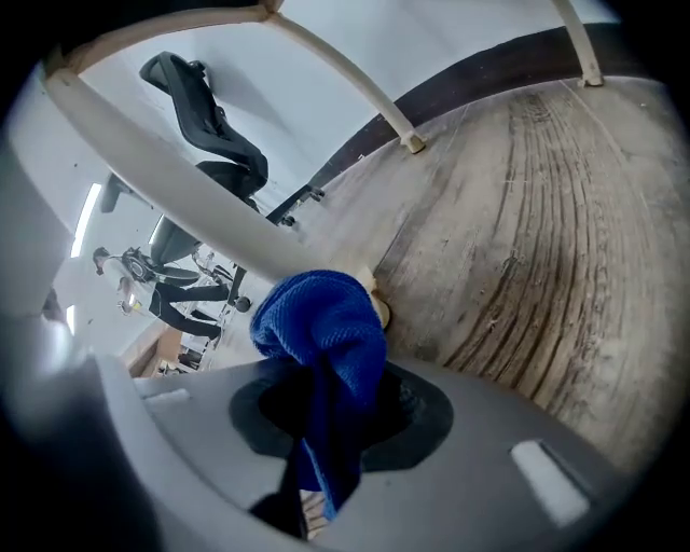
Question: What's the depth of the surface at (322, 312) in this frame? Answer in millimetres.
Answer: 82

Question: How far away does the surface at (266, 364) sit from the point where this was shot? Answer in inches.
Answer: 3.0

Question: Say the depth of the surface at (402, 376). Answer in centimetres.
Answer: 7.0

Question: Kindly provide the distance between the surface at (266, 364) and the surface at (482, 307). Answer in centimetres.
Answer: 12.6

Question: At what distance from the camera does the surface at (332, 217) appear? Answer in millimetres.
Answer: 408

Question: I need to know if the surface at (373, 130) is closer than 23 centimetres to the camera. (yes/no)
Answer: no

